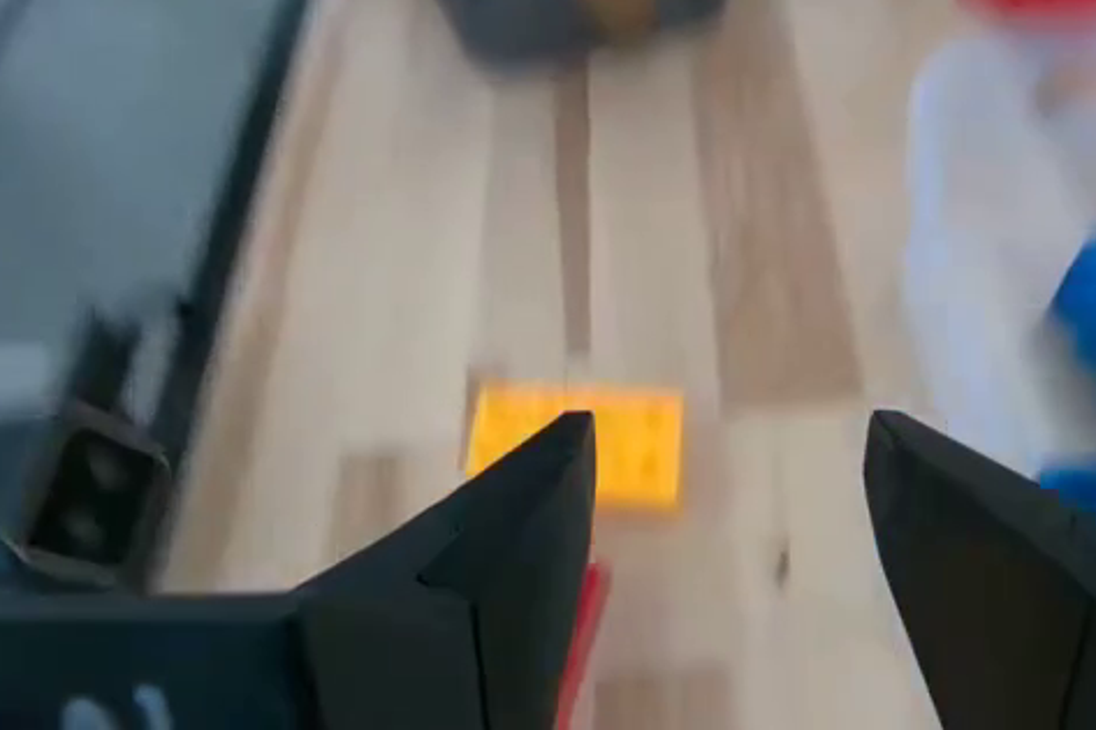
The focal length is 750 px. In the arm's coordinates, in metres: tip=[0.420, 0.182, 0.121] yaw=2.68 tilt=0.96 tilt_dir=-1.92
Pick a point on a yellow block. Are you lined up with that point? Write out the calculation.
Yellow block: at (640, 450)
Going straight down, the gripper lands at: (765, 621)
Offset right in the picture ≈ -0.031 m
Offset up in the picture ≈ 0.043 m
Picture right, in the arm's axes = (cos(yaw), sin(yaw)) = (cos(2.68), sin(2.68)) = (-0.895, 0.445)
Picture up, in the arm's axes = (-sin(yaw), cos(yaw)) = (-0.445, -0.895)
Move = offset right · picture right + offset up · picture up = -0.031 · (-0.895, 0.445) + 0.043 · (-0.445, -0.895) = (0.009, -0.052) m
Target = tip + move = (0.420, 0.182) + (0.009, -0.052) = (0.429, 0.130) m
Length of the move = √(0.009² + (-0.052)²) = 0.053 m
Lined up (within 0.02 m)? 0.053 ≥ 0.02, so no
